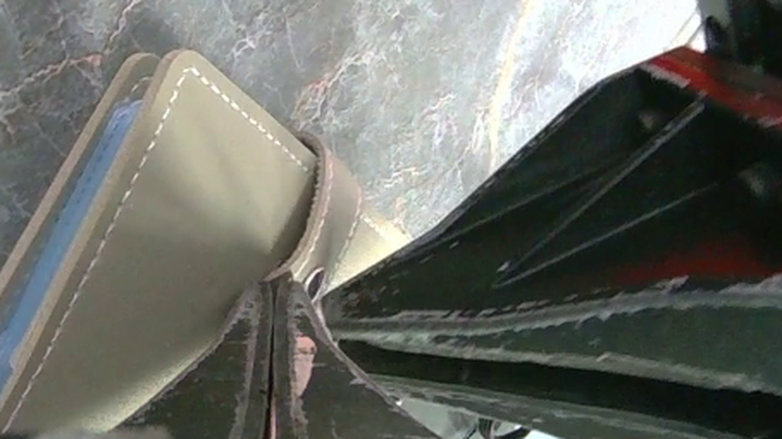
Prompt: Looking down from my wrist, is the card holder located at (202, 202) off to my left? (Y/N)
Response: Y

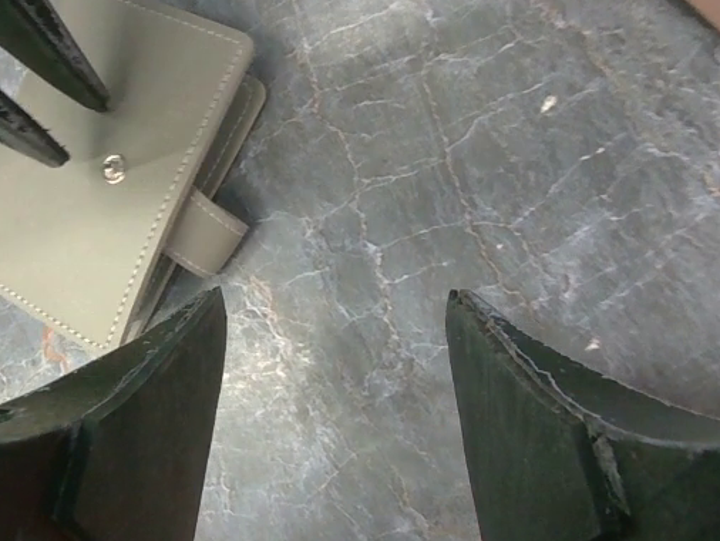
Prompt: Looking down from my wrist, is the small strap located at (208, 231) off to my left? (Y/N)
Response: Y

